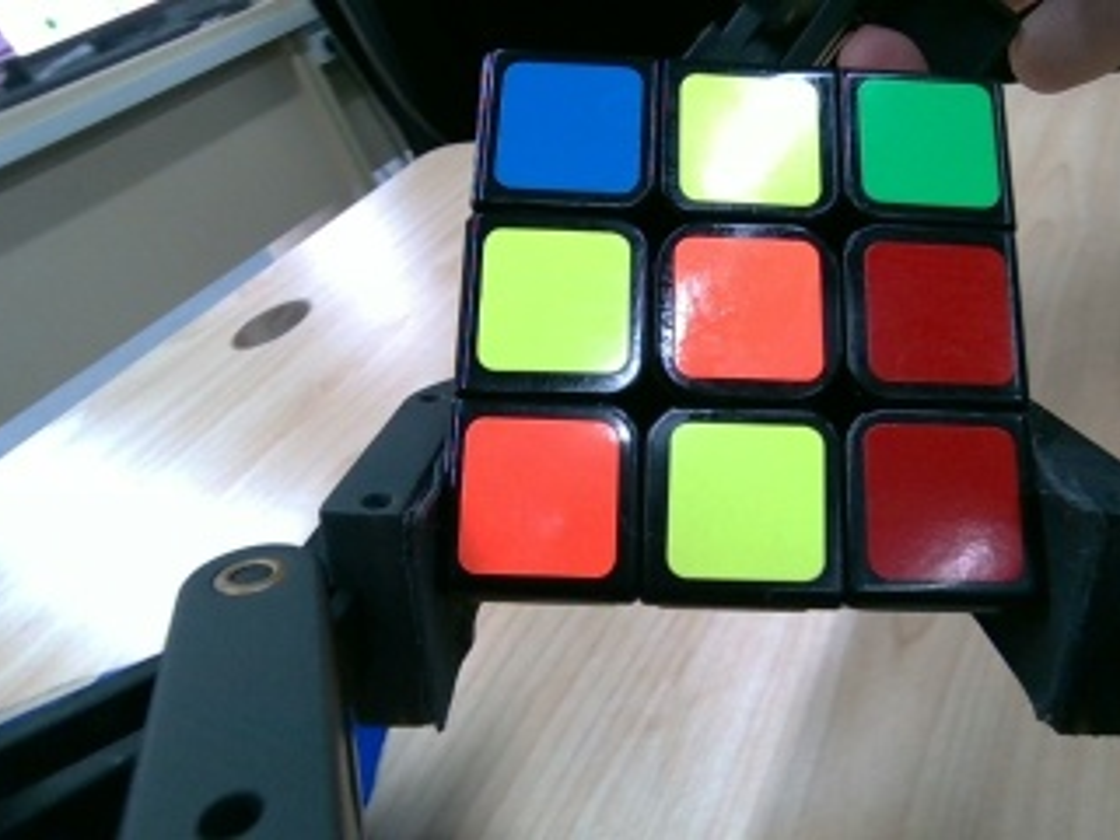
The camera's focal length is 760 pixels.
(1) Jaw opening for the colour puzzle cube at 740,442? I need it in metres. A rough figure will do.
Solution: Approx. 0.06 metres.
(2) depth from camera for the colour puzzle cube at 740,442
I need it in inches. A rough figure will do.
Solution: Approx. 3 inches.
